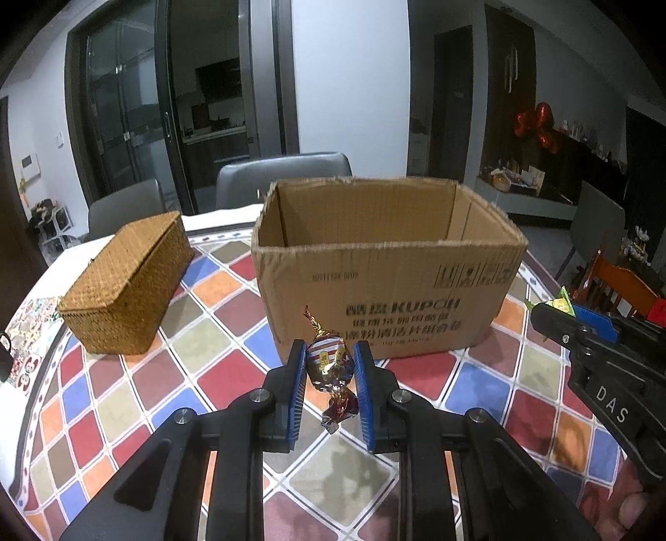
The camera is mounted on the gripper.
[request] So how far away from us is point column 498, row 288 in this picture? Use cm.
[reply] approximately 19.8 cm
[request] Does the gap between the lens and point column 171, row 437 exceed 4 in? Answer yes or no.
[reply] no
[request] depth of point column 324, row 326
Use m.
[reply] approximately 0.217 m
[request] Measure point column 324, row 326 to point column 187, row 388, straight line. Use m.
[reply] approximately 0.178 m
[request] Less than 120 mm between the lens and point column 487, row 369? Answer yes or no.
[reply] no
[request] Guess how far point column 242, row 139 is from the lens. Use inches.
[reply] approximately 107.2 in
